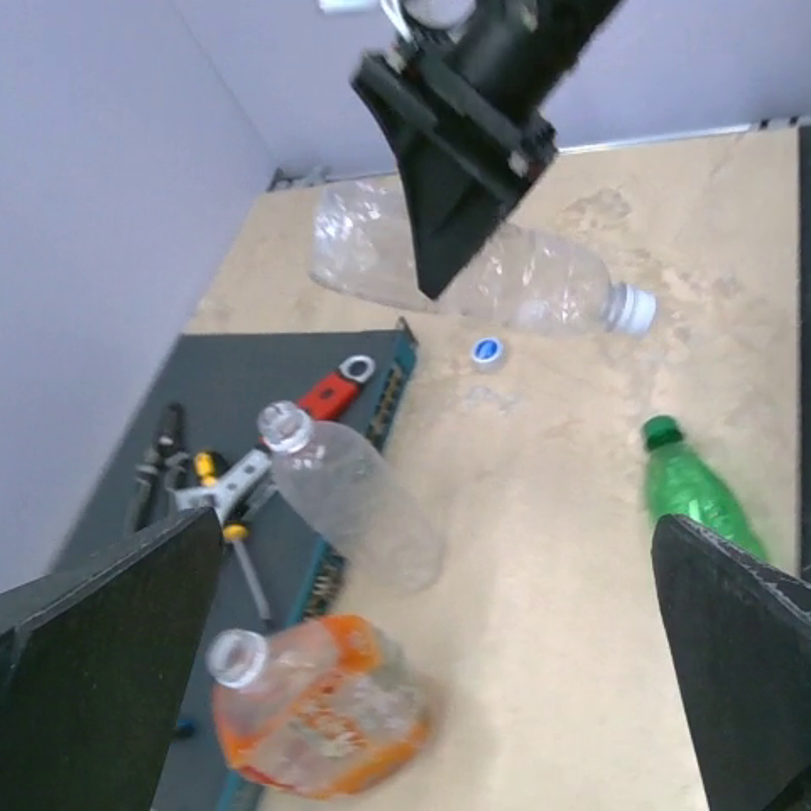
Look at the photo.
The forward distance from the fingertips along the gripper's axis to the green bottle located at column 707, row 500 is 0.21 metres.
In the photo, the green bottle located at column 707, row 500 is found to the right of the gripper.
